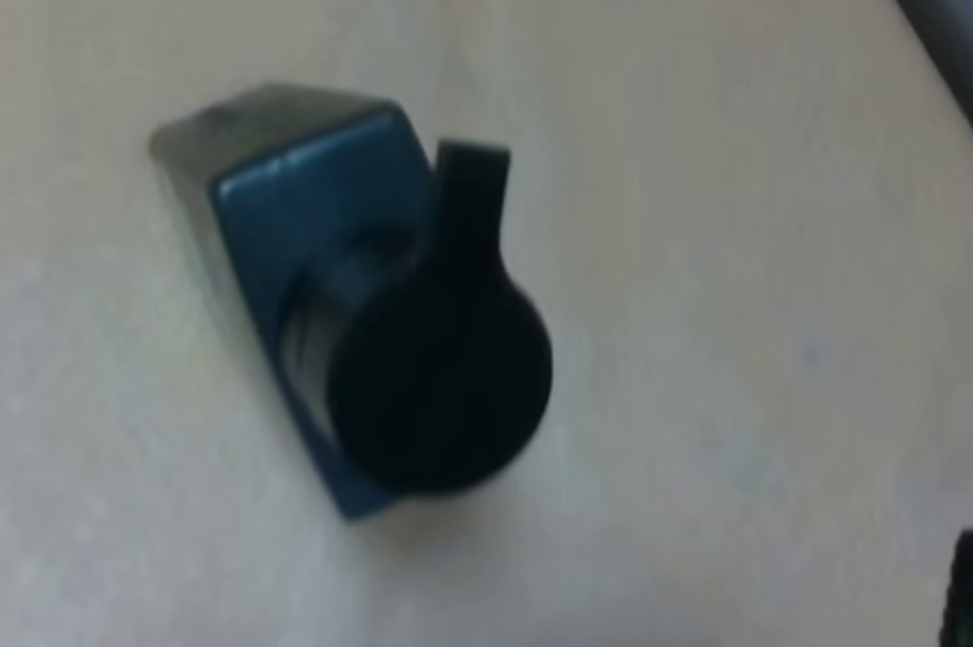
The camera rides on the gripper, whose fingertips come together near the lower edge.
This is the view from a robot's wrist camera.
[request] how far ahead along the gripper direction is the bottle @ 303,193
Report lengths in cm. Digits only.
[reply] 8.6
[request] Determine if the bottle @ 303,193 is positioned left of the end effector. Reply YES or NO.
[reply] YES.
